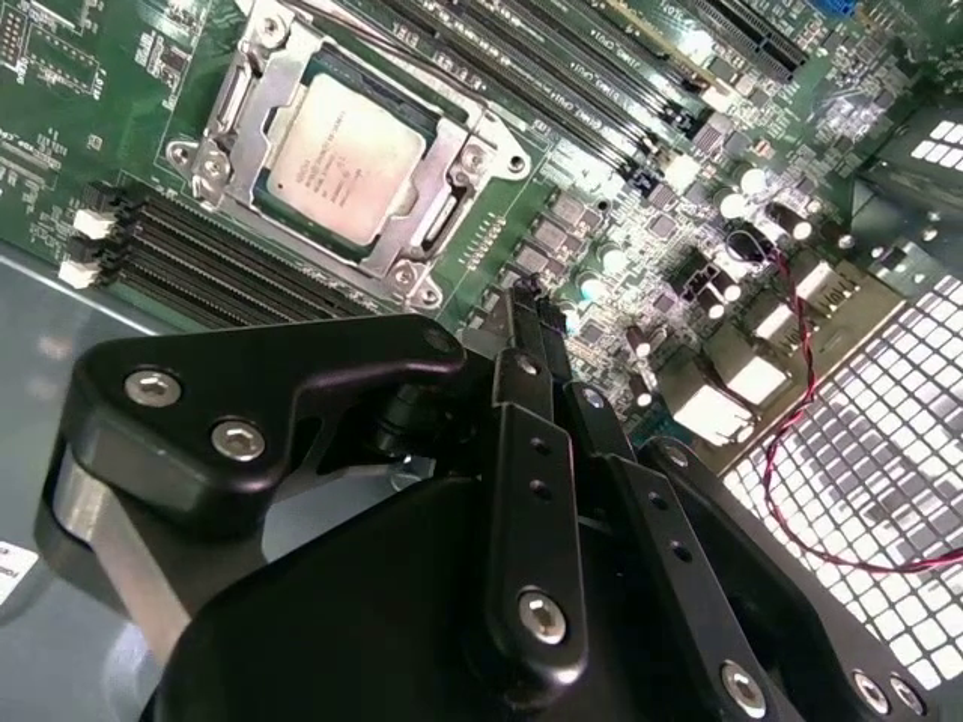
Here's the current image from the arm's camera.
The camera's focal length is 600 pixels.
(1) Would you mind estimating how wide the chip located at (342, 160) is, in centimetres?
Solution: 4.0 centimetres
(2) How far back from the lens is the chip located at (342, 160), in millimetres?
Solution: Roughly 186 millimetres.
